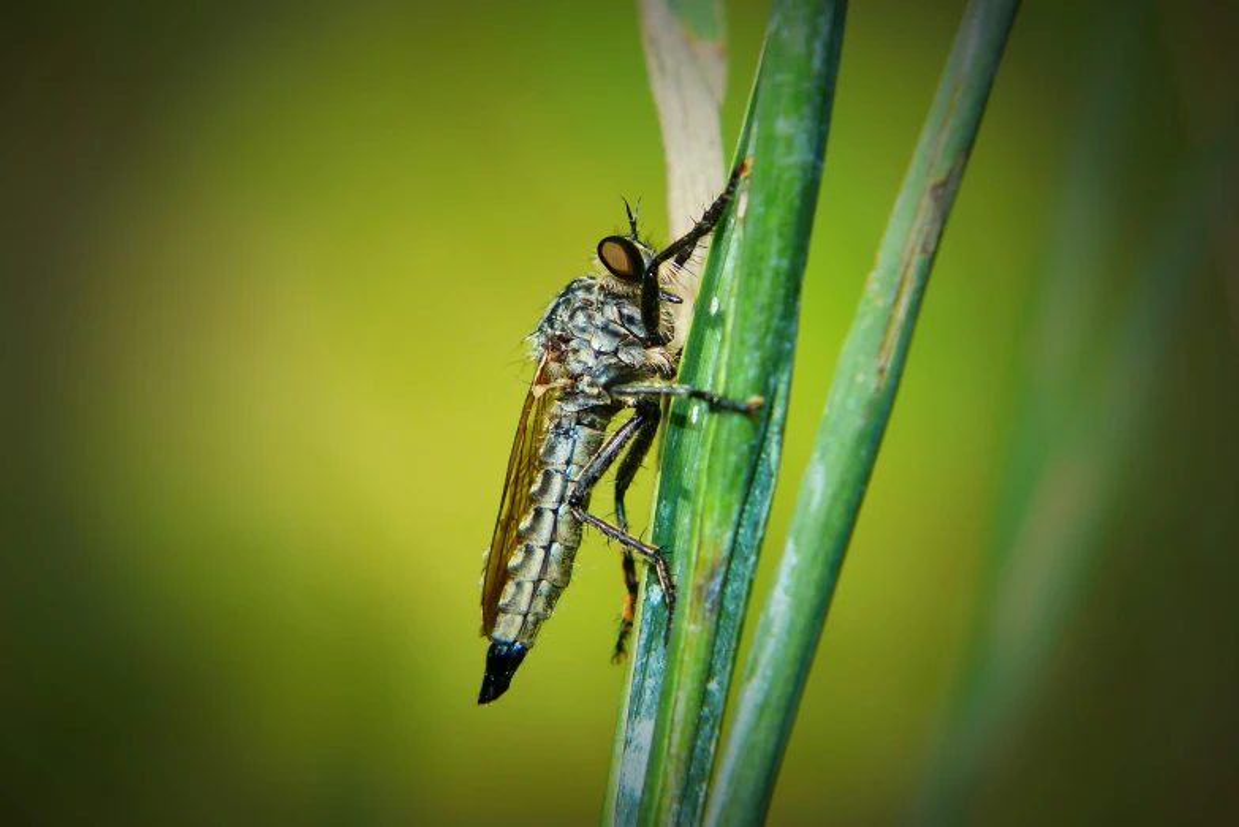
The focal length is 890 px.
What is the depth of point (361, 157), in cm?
4.7
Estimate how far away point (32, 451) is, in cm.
4.6
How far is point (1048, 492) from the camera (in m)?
0.030
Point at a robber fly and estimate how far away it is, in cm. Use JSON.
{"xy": [578, 446], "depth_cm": 3.6}
